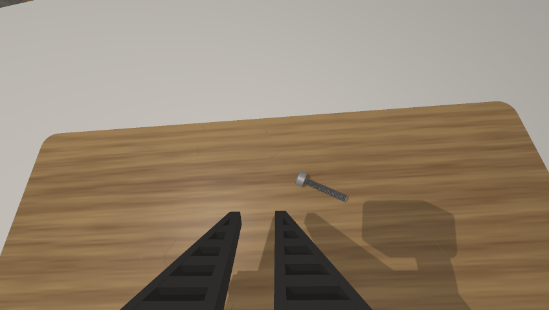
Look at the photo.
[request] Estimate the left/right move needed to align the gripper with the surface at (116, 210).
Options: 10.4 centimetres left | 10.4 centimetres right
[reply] 10.4 centimetres left
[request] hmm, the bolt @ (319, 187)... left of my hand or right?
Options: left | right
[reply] right
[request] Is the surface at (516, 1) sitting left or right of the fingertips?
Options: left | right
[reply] right
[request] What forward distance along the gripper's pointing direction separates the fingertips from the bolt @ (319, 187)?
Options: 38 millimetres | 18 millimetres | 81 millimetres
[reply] 38 millimetres
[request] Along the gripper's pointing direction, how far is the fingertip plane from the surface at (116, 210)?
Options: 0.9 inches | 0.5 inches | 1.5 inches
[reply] 1.5 inches
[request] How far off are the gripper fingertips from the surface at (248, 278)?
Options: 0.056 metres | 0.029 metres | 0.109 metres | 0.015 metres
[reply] 0.056 metres
